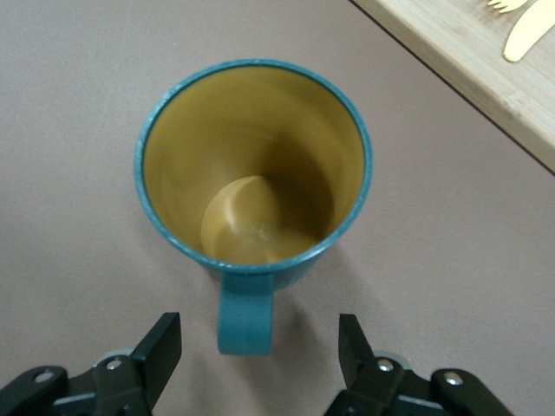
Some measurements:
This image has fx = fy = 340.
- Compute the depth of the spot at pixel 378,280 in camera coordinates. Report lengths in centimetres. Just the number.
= 19.6
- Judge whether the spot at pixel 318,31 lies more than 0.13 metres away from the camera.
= yes
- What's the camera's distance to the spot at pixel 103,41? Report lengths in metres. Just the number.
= 0.254
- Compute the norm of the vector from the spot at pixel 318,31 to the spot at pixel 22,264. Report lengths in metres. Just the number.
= 0.259
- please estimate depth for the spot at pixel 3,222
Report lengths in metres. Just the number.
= 0.201
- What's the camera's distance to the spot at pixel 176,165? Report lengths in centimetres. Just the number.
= 14.3
